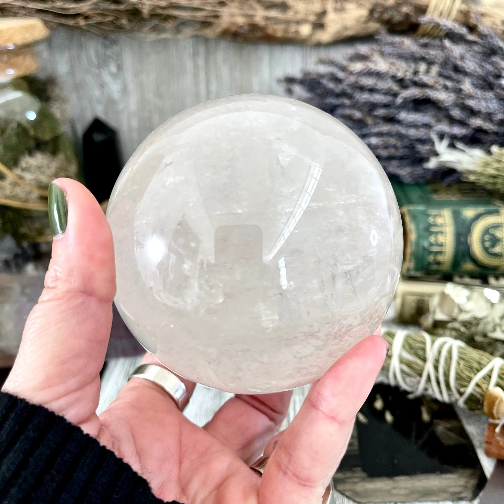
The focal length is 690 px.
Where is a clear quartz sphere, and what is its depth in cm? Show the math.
Pixel: (254, 244)
Edge pixels: (217, 387), (288, 99)
Size in the image = √((288 − 217)² + (387 − 99)²) = 297 px
Real size ≈ 8.2 cm
Depth = focal length × real size ÷ size in the image = 690 × 8.2 ÷ 297 = 19.1 cm
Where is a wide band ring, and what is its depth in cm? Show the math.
Pixel: (164, 382)
Edge pixels: (138, 366), (188, 399)
Size in the image = √((188 − 138)² + (399 − 366)²) = 60 px
Real size ≈ 2.3 cm
Depth = focal length × real size ÷ size in the image = 690 × 2.3 ÷ 60 = 26.4 cm
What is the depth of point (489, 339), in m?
0.305
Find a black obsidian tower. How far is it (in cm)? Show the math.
Pixel: (100, 159)
Edge pixels: (99, 119), (102, 200)
Size in the image = √((102 − 99)² + (200 − 119)²) = 81 px
Real size ≈ 4.1 cm
Depth = focal length × real size ÷ size in the image = 690 × 4.1 ÷ 81 = 34.9 cm
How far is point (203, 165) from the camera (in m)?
0.191
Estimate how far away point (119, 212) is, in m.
0.202
